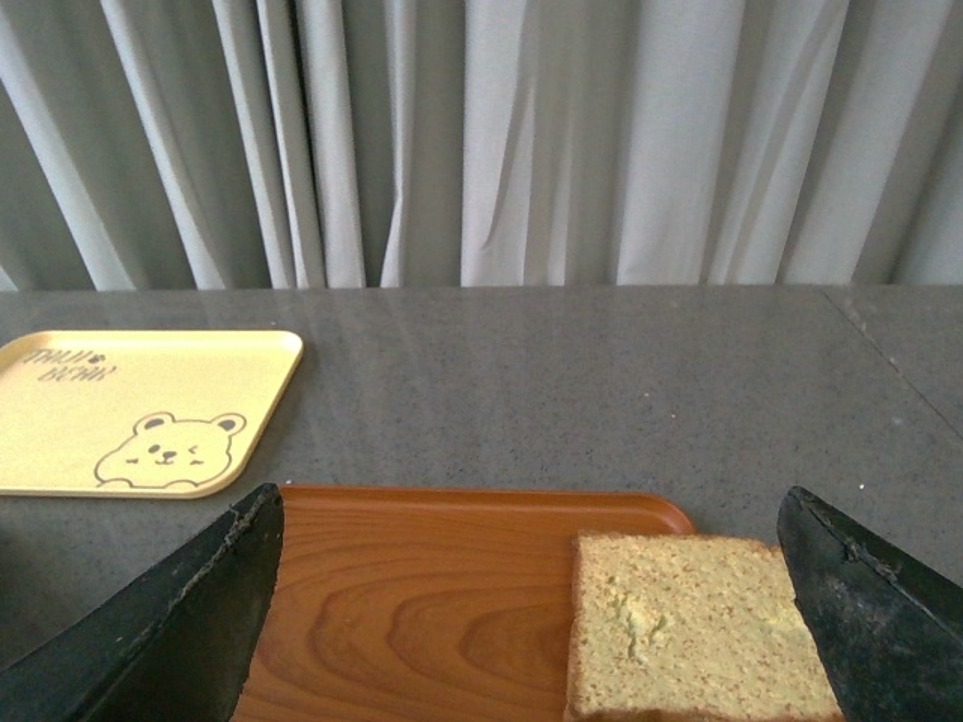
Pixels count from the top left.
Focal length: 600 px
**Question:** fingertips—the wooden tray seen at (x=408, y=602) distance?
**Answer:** ~11.1 inches.

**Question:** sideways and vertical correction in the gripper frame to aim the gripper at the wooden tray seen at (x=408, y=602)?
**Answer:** Left: 2.0 inches / down: 8.9 inches.

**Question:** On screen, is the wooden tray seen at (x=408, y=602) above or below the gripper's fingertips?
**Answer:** Below.

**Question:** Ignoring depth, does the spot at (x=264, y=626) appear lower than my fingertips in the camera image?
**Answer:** Yes.

